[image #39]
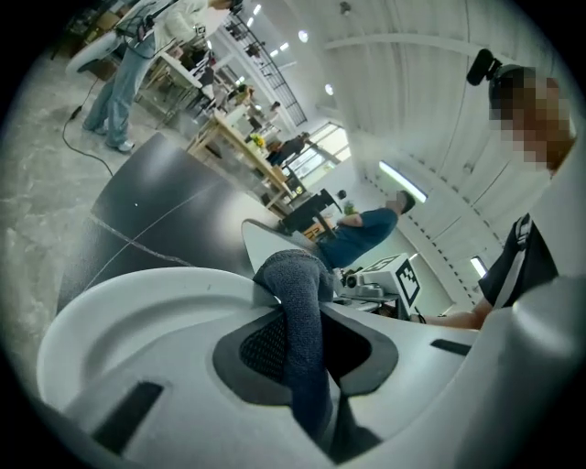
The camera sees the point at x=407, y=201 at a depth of 1.1m.
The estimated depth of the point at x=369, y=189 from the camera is 4.2m.
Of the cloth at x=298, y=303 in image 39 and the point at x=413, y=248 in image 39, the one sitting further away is the point at x=413, y=248 in image 39.
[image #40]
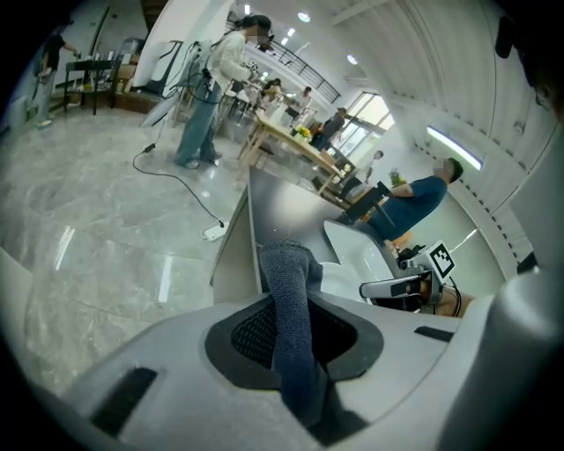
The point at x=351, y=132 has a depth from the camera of 4.9m.
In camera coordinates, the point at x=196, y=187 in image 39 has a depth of 0.2m.
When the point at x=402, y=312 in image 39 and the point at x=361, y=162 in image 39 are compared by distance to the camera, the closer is the point at x=402, y=312 in image 39.
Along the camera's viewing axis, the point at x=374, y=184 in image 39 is 4.1m out.
